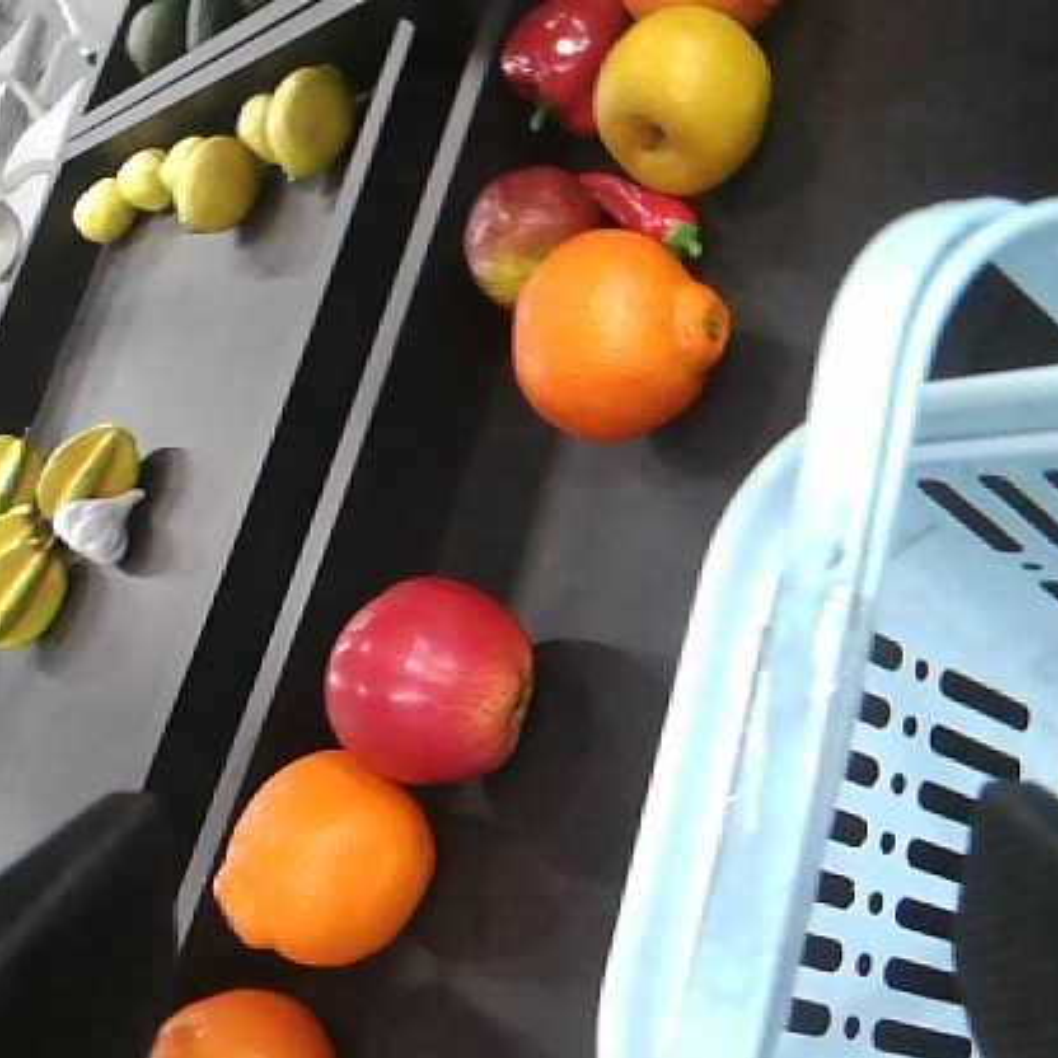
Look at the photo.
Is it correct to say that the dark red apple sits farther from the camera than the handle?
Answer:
yes
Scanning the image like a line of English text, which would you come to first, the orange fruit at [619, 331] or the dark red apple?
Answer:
the dark red apple
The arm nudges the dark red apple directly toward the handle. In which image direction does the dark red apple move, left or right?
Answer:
right
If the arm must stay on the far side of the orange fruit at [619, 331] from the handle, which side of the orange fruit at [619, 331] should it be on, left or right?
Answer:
left
